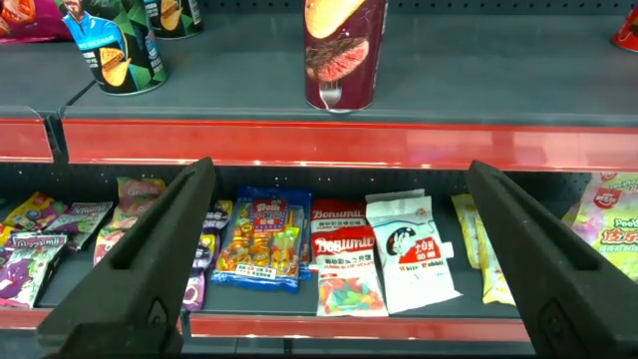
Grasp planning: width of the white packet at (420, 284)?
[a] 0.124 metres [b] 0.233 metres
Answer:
[a]
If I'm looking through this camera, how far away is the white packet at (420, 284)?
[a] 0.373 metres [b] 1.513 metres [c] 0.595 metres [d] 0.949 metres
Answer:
[c]
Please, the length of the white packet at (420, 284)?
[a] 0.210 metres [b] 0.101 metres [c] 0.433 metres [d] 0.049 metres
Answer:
[a]
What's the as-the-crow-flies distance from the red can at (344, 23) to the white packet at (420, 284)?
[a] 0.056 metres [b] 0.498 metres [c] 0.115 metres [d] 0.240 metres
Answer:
[b]
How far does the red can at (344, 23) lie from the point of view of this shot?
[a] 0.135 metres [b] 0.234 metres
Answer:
[b]
